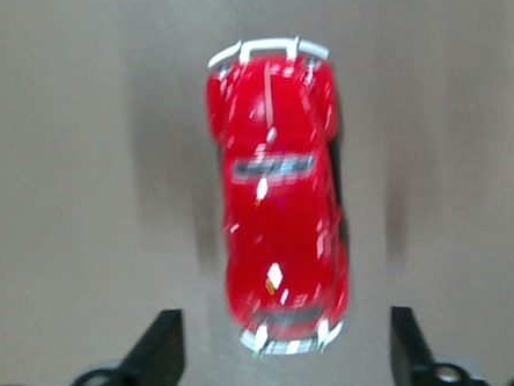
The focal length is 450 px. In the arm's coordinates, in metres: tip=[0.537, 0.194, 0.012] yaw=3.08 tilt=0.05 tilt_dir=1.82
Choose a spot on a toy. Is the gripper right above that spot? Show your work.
Toy: at (272, 113)
Where the gripper would land: (288, 325)
Offset right in the image ~ -0.003 m
Offset up in the image ~ 0.077 m
Image right, in the arm's axes = (cos(yaw), sin(yaw)) = (cos(3.08), sin(3.08)) = (-0.998, 0.062)
Image up, in the arm's axes = (-sin(yaw), cos(yaw)) = (-0.062, -0.998)
Move = offset right * image right + offset up * image up = -0.003 * (-0.998, 0.062) + 0.077 * (-0.062, -0.998) = (-0.002, -0.077) m
Target = tip + move = (0.537, 0.194) + (-0.002, -0.077) = (0.535, 0.117) m
Distance to move = sqrt((-0.002)**2 + (-0.077)**2) = 0.077 m
Lined up (within 0.02 m)? 0.077 >= 0.02, so no
